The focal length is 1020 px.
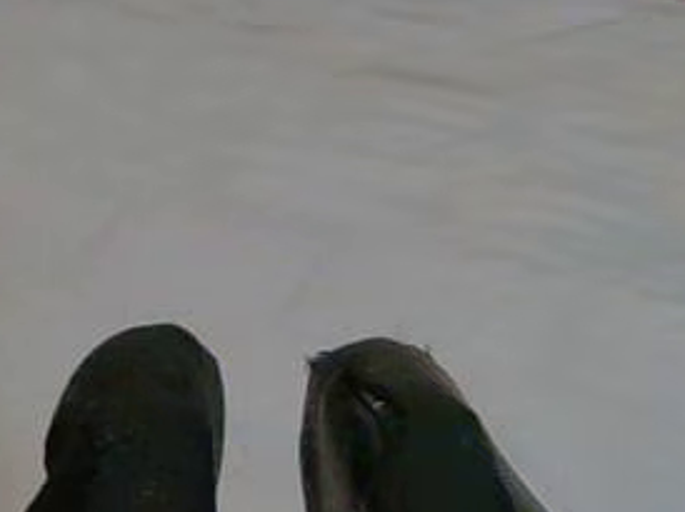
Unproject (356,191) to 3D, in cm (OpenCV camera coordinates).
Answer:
(0.6, -3.6, 59.6)

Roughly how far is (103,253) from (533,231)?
230mm

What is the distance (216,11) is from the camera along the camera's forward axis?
840 mm

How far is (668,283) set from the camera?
1.751 ft

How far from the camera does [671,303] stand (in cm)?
51.9

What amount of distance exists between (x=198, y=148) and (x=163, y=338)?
0.547 meters

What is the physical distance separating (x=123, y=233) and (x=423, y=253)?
0.160m

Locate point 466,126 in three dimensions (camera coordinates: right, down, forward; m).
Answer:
(0.077, -0.082, 0.674)

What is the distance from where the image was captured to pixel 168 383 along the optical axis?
8.6 centimetres

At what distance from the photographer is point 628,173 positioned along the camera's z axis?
0.630 meters

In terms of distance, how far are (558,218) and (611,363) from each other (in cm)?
12.6

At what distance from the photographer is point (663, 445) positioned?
433 millimetres

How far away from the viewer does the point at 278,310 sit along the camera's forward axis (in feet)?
1.610

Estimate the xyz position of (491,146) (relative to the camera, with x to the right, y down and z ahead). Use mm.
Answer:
(89, -67, 654)

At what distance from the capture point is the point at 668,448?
43.1cm

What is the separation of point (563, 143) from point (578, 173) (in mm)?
41

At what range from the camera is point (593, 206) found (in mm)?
596
